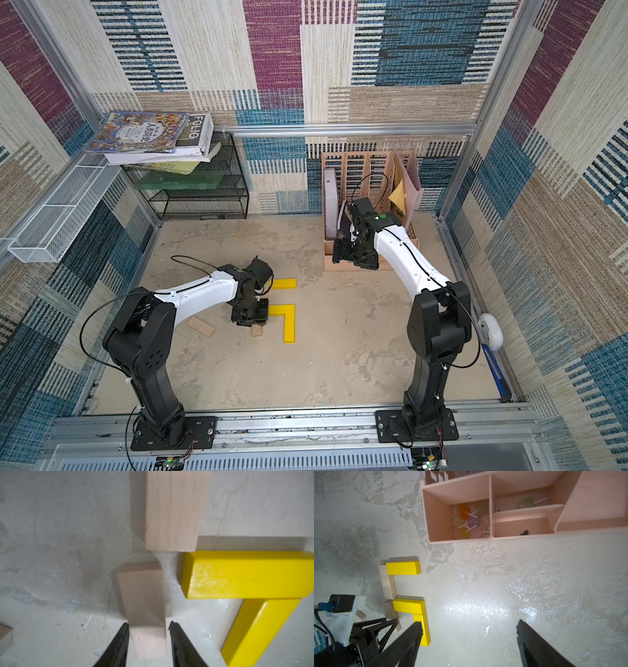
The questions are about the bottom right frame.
Question: relative position of the organiser at (439, 519) wrt fingertips in gripper coords
1. left by 48 mm, down by 76 mm and forward by 123 mm
2. right by 48 mm, down by 76 mm and forward by 123 mm
3. right by 48 mm, up by 76 mm and forward by 123 mm
4. left by 48 mm, up by 76 mm and forward by 123 mm
Answer: 4

